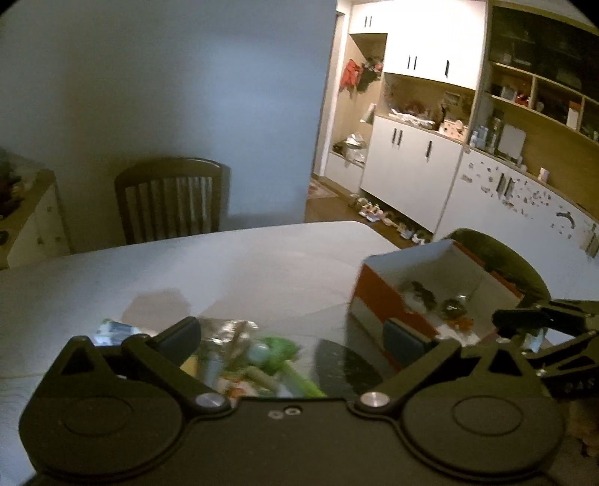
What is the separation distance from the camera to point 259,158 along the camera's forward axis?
4.066 feet

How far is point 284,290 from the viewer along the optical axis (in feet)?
1.603

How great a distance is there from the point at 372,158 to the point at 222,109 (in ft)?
5.893

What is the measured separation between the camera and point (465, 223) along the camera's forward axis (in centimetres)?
177.8

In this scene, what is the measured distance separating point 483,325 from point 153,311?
23.99 inches

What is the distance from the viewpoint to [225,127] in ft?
3.515

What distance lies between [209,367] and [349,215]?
2340 mm

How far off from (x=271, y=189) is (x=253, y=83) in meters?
0.538

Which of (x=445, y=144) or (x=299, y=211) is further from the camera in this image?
(x=445, y=144)

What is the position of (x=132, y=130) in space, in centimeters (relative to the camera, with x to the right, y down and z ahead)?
(-63.4, -48.6, 87.1)

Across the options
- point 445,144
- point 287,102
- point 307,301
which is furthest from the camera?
point 445,144

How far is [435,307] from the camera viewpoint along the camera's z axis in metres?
0.491

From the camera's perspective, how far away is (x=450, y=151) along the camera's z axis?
1.761 meters

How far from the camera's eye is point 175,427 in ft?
0.154

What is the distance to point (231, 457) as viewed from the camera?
42 millimetres

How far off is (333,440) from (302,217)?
1549mm

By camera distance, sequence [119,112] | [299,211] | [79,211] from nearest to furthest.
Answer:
[119,112] → [79,211] → [299,211]

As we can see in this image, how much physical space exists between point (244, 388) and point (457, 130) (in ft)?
7.581

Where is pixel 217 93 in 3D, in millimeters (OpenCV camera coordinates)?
(-316, -659, 965)

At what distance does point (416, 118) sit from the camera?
2026 mm

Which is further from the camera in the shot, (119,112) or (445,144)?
(445,144)

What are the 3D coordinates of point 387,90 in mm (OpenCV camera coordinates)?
(867, -1562, 2201)

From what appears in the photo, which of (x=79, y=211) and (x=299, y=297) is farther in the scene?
(x=79, y=211)
